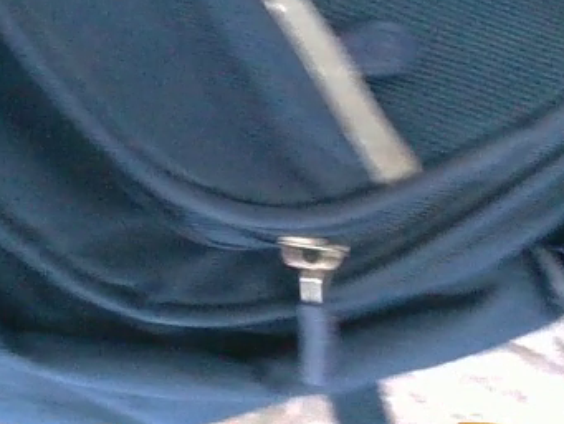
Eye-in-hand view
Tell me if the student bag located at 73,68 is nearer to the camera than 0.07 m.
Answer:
no
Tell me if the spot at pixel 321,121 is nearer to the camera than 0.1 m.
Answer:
no
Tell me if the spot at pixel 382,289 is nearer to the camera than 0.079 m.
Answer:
no
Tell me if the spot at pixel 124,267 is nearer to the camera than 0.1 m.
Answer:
no
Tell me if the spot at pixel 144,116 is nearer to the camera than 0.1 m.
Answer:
no
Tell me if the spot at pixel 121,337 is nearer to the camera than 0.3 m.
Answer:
yes
